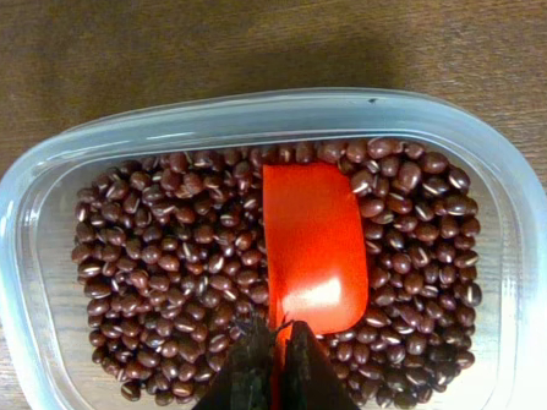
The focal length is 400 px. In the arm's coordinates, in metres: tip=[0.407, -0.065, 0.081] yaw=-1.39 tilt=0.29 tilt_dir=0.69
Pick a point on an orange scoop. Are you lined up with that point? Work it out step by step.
Orange scoop: at (316, 250)
Where the gripper would land: (293, 304)
Gap right in the picture ≈ 0.006 m
Gap up in the picture ≈ 0.015 m
Picture right, in the arm's axes = (cos(yaw), sin(yaw)) = (cos(-1.39), sin(-1.39)) = (0.180, -0.984)
Picture up, in the arm's axes = (-sin(yaw), cos(yaw)) = (0.984, 0.180)
Move = gap right × picture right + gap up × picture up = 0.006 × (0.180, -0.984) + 0.015 × (0.984, 0.180) = (0.016, -0.003) m
Goal = tip + move = (0.407, -0.065) + (0.016, -0.003) = (0.423, -0.068) m
Length of the move = √(0.016² + (-0.003)²) = 0.016 m
Lined up (within 0.02 m)? 0.016 < 0.02, so yes
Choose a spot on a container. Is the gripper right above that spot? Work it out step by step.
Container: at (307, 114)
Where the gripper would land: (293, 304)
Gap right in the picture ≈ 0.004 m
Gap up in the picture ≈ 0.053 m
Picture right, in the arm's axes = (cos(yaw), sin(yaw)) = (cos(-1.39), sin(-1.39)) = (0.180, -0.984)
Picture up, in the arm's axes = (-sin(yaw), cos(yaw)) = (0.984, 0.180)
Move = gap right × picture right + gap up × picture up = 0.004 × (0.180, -0.984) + 0.053 × (0.984, 0.180) = (0.053, 0.006) m
Goal = tip + move = (0.407, -0.065) + (0.053, 0.006) = (0.460, -0.059) m
Length of the move = √(0.053² + 0.006²) = 0.053 m
Lined up (within 0.02 m)? 0.053 ≥ 0.02, so no
